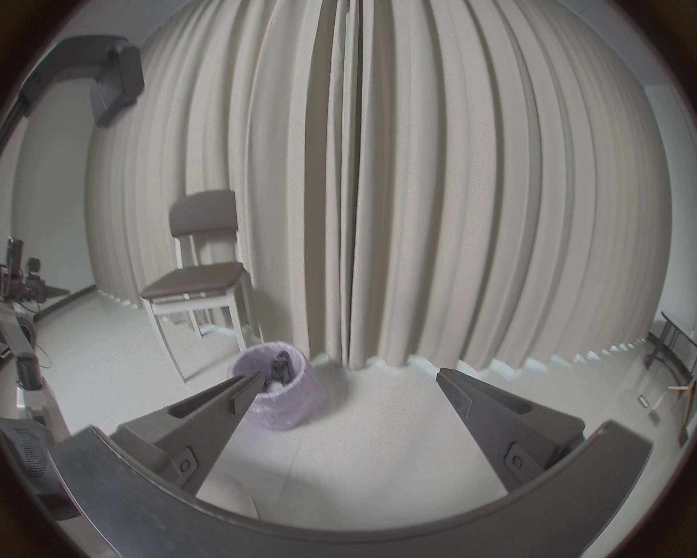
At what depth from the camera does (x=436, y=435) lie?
0.497 meters

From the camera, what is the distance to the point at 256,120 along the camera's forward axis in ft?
1.698

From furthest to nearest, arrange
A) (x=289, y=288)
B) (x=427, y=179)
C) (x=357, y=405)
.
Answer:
(x=289, y=288) → (x=357, y=405) → (x=427, y=179)

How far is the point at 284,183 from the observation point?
0.653 m

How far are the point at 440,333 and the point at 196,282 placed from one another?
95.7 cm

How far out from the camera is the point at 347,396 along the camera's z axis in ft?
2.204

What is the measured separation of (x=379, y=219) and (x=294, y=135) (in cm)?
43.0

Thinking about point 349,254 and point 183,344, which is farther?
point 183,344

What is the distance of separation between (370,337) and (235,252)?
82.7 cm

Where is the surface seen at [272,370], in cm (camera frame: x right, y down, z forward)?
(-25.0, 29.7, 56.4)

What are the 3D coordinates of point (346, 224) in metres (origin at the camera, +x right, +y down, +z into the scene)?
(-0.007, -0.175, 0.579)

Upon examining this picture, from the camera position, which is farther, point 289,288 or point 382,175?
point 289,288

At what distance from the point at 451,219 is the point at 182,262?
124.5 cm

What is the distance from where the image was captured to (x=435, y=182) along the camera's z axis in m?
0.552

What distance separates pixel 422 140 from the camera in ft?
1.627

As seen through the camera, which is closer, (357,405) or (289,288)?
(357,405)

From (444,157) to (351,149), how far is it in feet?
1.056

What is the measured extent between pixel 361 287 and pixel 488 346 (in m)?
0.613

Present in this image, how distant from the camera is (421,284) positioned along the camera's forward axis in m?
0.669

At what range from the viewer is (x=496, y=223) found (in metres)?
0.541

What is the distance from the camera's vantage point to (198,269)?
661 millimetres

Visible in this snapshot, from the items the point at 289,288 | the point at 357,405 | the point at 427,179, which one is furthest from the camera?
the point at 289,288

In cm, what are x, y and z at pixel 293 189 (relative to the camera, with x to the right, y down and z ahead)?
(-19.3, -32.2, 61.5)
